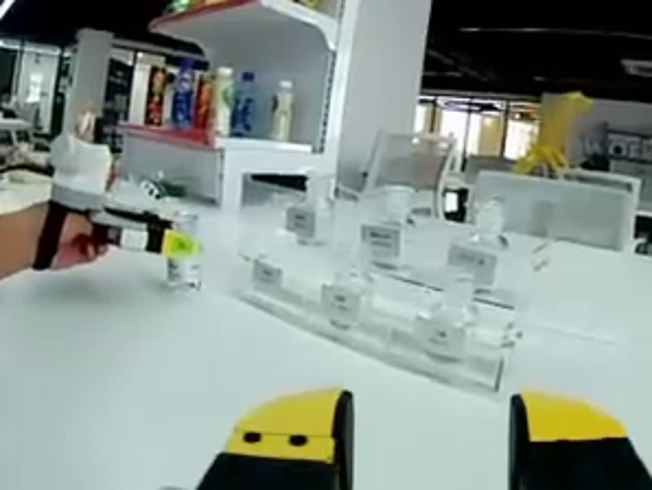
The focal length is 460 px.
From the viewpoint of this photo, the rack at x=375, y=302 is 45.8 centimeters away.
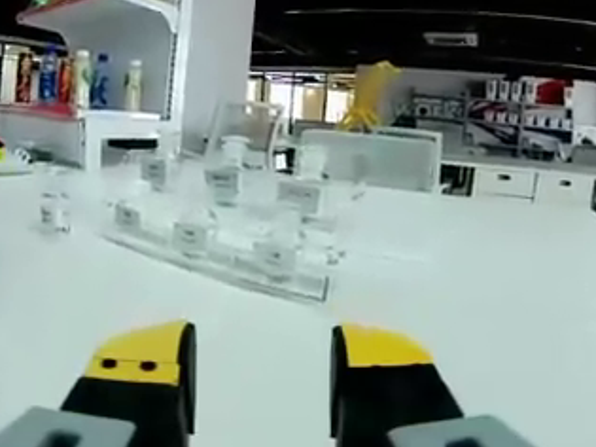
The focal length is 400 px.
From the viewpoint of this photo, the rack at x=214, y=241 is 46.2 centimeters away.
